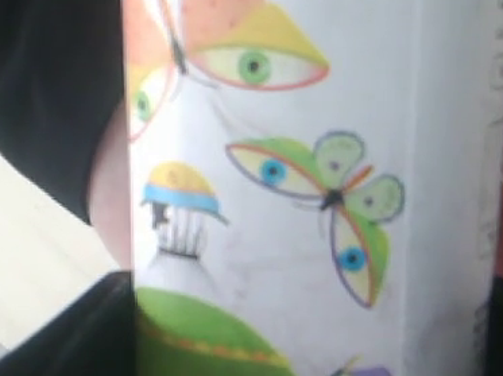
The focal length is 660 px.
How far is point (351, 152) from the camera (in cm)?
7.8
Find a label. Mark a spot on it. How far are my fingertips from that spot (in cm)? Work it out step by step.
Where the fingertips would meet: at (316, 323), depth ≈ 12.0 cm
Label: at (324, 8), depth ≈ 7.4 cm
Ahead = object depth − fingertip depth = 7.4 − 12.0 = -4.6 cm
Right of the fingertips ≈ 0.0 cm
Down from the fingertips ≈ -4.7 cm
Straight-line distance = √(ahead² + right² + down²) = √((-4.6)² + 0.0² + (-4.7)²) = 6.6 cm
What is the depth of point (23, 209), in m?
0.345
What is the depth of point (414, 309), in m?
0.085
